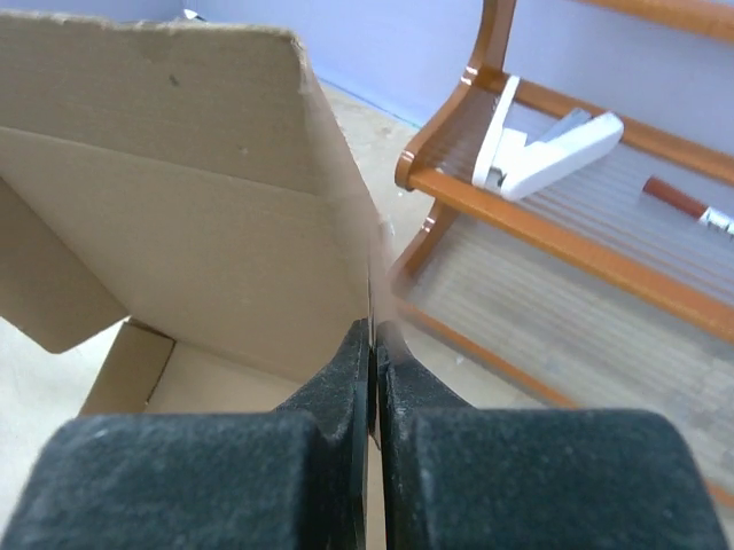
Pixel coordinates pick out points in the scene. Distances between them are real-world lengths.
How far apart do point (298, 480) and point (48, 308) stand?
325 millimetres

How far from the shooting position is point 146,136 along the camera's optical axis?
0.497 feet

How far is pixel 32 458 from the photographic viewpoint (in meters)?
0.403

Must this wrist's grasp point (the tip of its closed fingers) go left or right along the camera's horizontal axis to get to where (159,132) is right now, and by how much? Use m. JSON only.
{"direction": "left", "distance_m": 0.069}

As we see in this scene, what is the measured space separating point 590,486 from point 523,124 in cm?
33.6

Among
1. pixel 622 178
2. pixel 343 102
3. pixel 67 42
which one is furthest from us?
pixel 343 102

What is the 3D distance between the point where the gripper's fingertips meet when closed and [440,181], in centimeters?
20.4

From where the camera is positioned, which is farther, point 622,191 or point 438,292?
point 438,292

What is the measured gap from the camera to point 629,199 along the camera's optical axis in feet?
1.046

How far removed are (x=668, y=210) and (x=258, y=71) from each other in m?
0.310

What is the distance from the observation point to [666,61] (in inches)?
14.14

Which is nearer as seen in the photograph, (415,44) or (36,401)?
(36,401)

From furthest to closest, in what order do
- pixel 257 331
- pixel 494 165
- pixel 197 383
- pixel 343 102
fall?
pixel 343 102
pixel 197 383
pixel 494 165
pixel 257 331

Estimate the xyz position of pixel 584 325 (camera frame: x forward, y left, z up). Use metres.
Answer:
(0.433, -0.203, -0.044)

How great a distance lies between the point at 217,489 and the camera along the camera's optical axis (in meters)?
0.031

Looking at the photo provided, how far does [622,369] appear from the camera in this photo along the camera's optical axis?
16.13 inches

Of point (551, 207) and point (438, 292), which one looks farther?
point (438, 292)

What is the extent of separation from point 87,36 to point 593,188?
0.313m

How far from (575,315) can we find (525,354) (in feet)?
0.218

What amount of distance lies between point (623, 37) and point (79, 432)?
0.457 metres

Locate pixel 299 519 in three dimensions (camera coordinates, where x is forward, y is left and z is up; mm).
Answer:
(34, 6, -18)

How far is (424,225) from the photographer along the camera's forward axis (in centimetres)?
44.7

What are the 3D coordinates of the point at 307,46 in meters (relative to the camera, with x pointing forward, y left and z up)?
(0.635, 0.095, 0.333)

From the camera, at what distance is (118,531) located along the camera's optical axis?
29mm

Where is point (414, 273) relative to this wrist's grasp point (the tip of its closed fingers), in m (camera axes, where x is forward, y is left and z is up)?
(0.322, -0.043, 0.024)

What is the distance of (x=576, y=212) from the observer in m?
0.316

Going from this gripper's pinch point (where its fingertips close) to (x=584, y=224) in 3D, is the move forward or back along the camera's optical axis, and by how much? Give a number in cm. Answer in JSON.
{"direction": "forward", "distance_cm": 16.1}
